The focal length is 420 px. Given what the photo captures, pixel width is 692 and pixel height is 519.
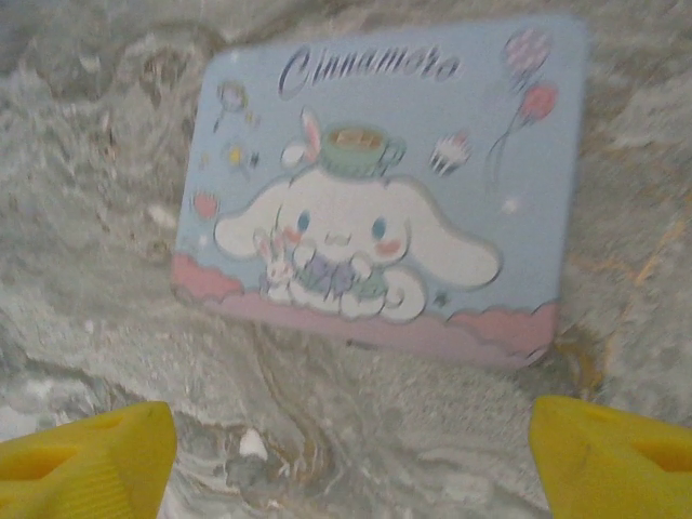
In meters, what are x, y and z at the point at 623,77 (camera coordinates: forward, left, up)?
(0.204, -0.135, 0.089)

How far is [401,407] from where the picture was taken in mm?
232

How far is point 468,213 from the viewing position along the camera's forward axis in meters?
0.154

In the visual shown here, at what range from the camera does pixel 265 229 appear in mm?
190

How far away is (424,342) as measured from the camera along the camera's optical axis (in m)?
0.157

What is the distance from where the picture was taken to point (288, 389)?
262 mm

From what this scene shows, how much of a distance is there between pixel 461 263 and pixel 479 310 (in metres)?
0.018

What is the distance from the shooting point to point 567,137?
5.63 inches

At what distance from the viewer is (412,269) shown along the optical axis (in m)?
0.161

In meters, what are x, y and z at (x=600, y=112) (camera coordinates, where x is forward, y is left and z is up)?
(0.206, -0.125, 0.073)

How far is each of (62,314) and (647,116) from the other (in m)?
0.435

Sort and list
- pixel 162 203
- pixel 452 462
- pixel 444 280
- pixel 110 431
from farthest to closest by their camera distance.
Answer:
pixel 162 203 → pixel 452 462 → pixel 444 280 → pixel 110 431

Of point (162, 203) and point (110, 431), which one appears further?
point (162, 203)

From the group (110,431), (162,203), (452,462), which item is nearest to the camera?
(110,431)

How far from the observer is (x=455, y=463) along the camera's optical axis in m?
0.218

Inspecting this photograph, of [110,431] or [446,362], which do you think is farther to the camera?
[446,362]

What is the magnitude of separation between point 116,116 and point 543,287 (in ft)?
1.190

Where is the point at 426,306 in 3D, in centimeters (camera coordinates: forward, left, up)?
(15.8, -2.9, -1.7)

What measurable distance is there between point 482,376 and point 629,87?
0.159 metres

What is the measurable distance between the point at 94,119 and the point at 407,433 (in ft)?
1.186

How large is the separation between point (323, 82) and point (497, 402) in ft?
0.575

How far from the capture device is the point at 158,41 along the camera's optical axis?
1.125ft

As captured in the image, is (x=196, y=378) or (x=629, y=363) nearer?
(x=629, y=363)
